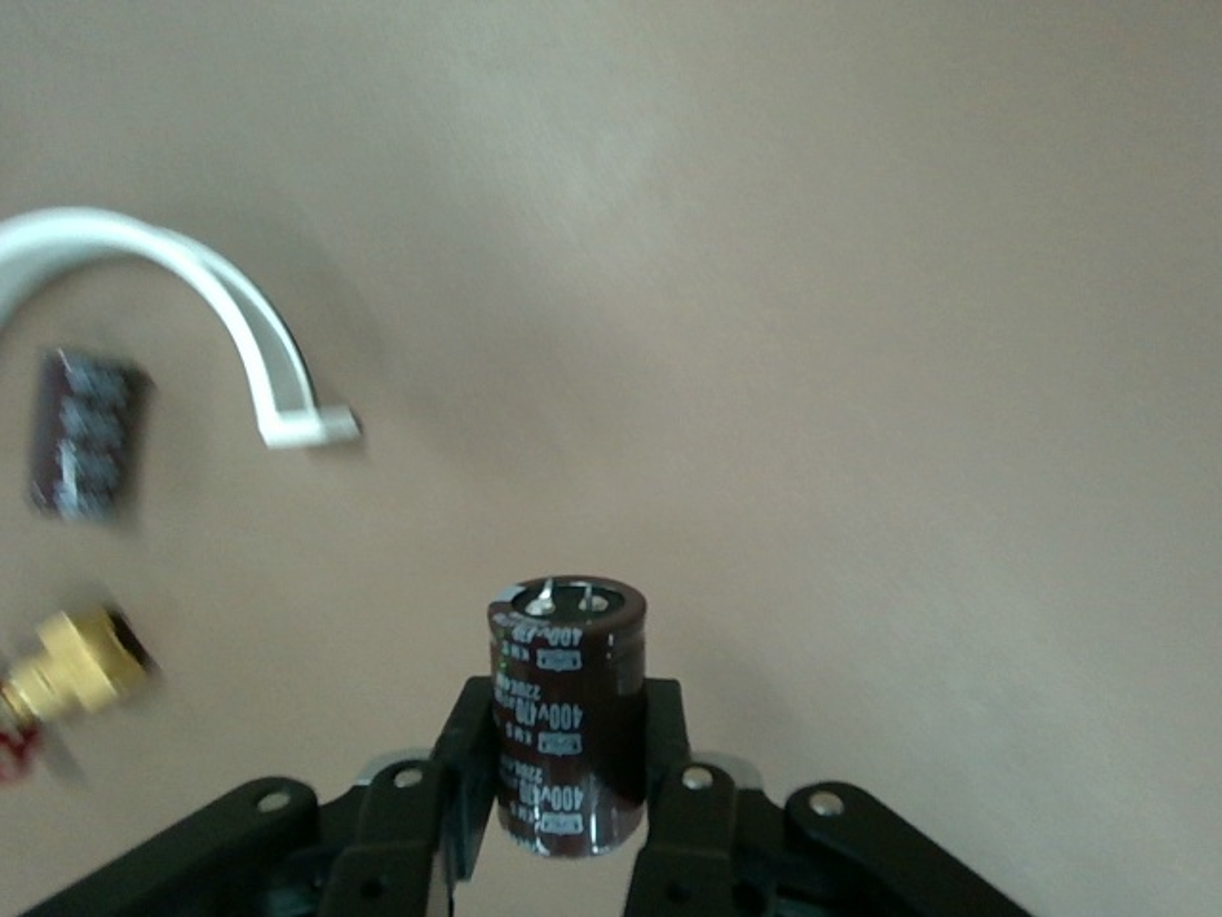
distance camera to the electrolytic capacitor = 12.9 cm
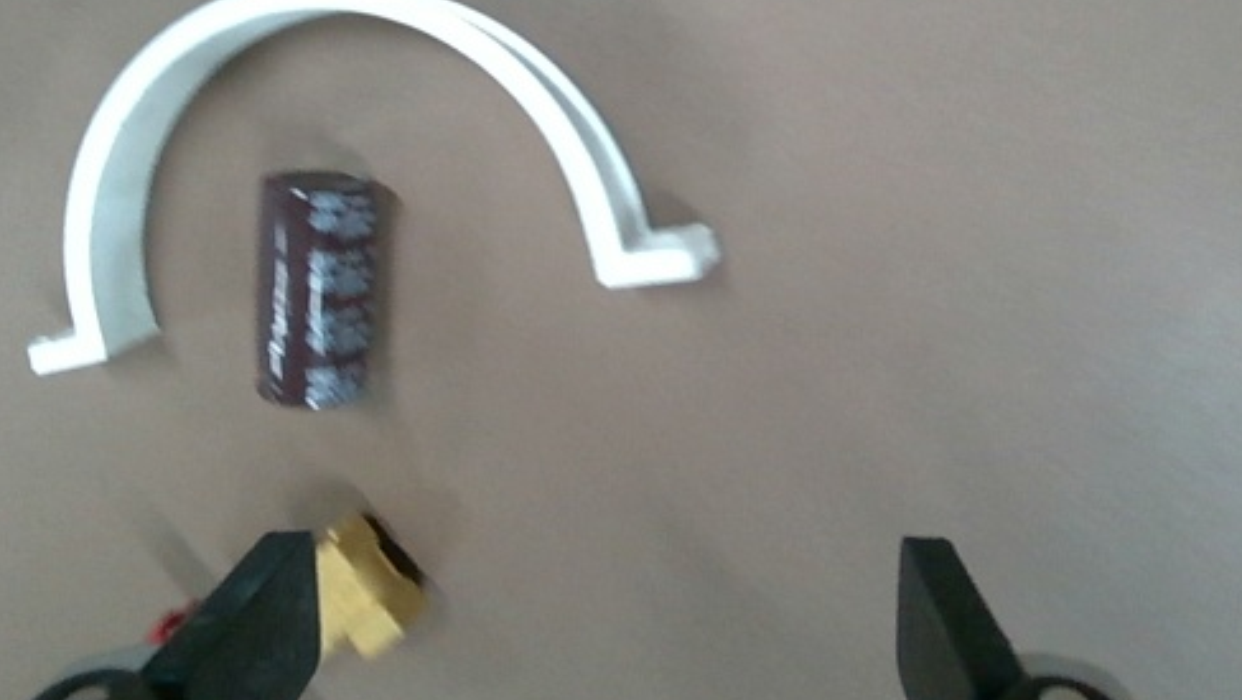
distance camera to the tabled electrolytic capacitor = 25.9 cm
